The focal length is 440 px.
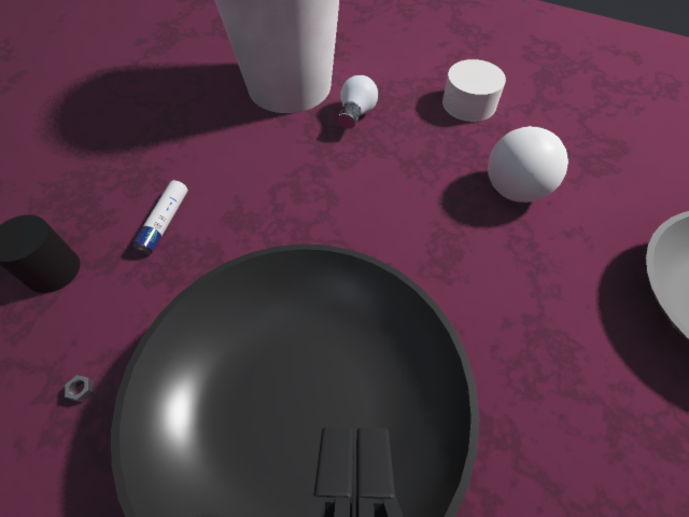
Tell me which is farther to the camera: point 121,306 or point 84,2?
point 84,2

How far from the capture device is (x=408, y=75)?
0.31 metres

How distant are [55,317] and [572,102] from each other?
333mm

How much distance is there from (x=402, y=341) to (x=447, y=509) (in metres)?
0.07

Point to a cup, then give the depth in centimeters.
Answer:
[283,50], 24.9 centimeters

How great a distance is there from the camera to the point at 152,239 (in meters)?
0.23

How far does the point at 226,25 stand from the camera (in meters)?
0.25

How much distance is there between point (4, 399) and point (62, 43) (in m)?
0.28

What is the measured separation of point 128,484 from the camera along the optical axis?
151mm

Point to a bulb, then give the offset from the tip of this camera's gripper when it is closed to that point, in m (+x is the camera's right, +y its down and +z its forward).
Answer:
(356, 99), offset (0.004, -0.157, 0.138)

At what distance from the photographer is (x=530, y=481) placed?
0.17 m

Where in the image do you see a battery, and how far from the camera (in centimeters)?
(159, 218), 23.3 centimeters

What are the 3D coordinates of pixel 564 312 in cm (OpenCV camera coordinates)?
(10.6, 2.6, 21.3)

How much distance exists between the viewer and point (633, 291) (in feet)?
0.72

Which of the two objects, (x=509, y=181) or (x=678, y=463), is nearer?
(x=678, y=463)

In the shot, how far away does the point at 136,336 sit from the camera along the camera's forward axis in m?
0.21

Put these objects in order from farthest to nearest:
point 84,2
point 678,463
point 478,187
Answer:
1. point 84,2
2. point 478,187
3. point 678,463

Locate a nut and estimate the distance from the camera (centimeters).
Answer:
(74, 385), 19.3 centimeters

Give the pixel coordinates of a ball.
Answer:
(528, 164)

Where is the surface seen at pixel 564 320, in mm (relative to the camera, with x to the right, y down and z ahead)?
(105, 30, 210)

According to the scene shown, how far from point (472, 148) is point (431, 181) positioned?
0.04 meters

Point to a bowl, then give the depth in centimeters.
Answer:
(286,377), 19.2 centimeters

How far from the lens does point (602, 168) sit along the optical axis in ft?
0.86
